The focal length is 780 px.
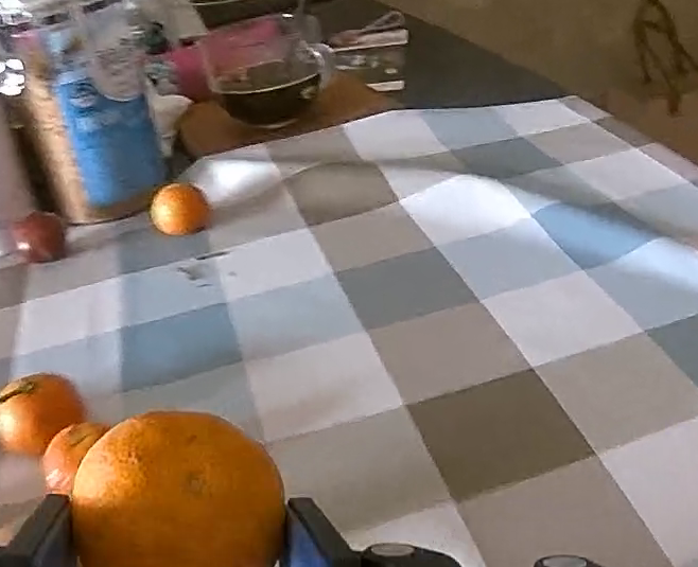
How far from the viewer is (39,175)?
0.57 metres

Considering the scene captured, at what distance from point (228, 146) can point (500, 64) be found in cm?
31.2

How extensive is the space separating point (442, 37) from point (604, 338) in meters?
0.59

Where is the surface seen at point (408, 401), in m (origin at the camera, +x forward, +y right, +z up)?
(0.355, 0.028, -0.052)

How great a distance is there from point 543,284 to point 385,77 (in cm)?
41.1

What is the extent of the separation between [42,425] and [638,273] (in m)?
0.32

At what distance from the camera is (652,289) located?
40.2cm

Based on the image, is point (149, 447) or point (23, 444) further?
point (23, 444)

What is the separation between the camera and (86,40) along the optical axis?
50.2 cm

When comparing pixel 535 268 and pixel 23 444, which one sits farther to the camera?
pixel 535 268

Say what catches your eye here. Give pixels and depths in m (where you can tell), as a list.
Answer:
- orange (179, 515): 0.122 m
- glass cup (268, 71)

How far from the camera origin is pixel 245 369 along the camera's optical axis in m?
0.39

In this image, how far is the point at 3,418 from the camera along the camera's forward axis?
335 mm

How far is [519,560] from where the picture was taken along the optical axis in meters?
0.27

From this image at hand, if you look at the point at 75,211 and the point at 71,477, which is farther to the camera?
the point at 75,211

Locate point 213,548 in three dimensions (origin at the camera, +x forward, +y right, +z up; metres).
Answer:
(0.123, -0.021, -0.043)

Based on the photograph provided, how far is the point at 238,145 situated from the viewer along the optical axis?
2.032 feet

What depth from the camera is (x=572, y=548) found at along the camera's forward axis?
0.888ft
